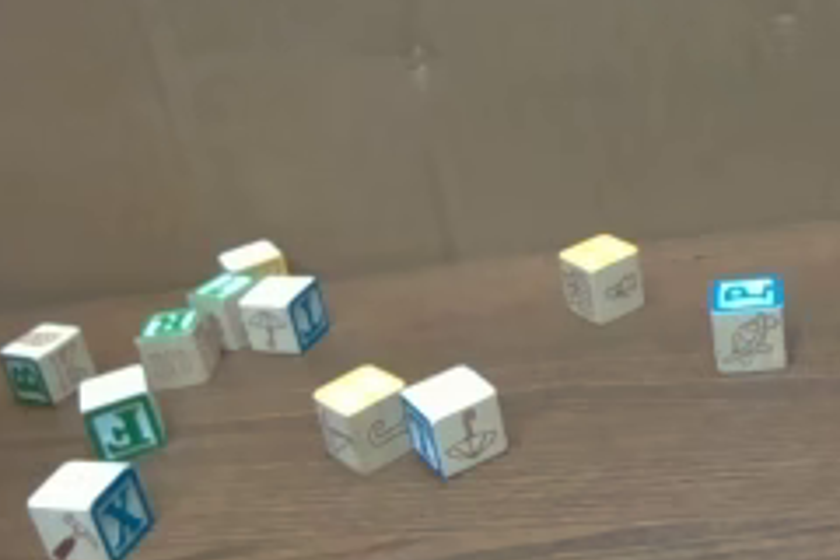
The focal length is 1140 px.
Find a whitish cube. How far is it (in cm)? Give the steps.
Pixel: (358, 400)
Edges: (355, 374), (370, 471)
Apparent span = √((370 − 355)² + (471 − 374)²) = 98 px
Real span ≈ 4.1 cm
Distance from the camera = focal length × real span / apparent span = 1140 × 4.1 / 98 = 47.7 cm
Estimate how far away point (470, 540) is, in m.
0.418
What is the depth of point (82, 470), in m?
0.451
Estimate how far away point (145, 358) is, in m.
0.563
